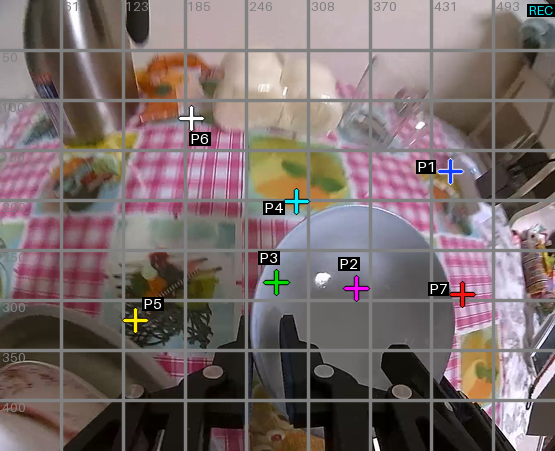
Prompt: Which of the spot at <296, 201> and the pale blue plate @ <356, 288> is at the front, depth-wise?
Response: The pale blue plate @ <356, 288>.

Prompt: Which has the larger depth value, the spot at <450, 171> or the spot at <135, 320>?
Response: The spot at <450, 171>.

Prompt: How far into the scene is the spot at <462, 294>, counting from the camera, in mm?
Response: 253 millimeters.

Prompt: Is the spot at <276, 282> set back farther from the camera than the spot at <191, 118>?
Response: No.

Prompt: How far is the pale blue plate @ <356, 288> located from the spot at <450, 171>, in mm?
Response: 362 millimeters.

